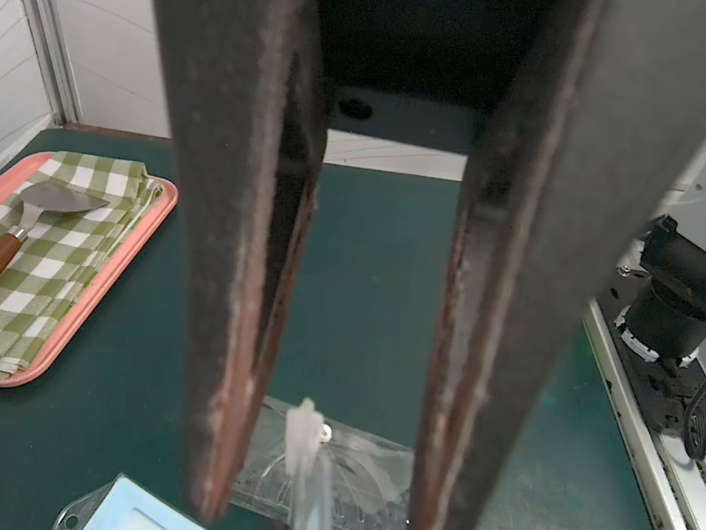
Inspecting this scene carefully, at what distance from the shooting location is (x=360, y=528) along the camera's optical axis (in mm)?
362

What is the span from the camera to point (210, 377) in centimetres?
6.9

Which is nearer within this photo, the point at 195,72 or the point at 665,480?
the point at 195,72

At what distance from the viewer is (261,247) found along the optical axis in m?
0.069

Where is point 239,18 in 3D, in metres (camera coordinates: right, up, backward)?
(-0.014, 0.028, -0.059)

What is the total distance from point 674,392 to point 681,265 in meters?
0.114

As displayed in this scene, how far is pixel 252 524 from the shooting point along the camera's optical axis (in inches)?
13.76

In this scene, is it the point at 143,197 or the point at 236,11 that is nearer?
the point at 236,11

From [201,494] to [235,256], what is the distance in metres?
0.033

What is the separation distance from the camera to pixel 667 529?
0.407 metres

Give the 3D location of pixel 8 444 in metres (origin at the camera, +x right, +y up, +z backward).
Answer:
(-0.272, -0.133, -0.359)

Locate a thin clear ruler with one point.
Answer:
(306, 448)

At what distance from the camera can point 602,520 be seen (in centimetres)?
40.5

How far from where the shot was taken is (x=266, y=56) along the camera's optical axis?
0.060 meters

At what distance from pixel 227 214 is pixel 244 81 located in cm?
1.6

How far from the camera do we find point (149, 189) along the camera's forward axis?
0.588 meters

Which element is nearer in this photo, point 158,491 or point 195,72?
point 195,72

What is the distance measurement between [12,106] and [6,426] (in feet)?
1.537
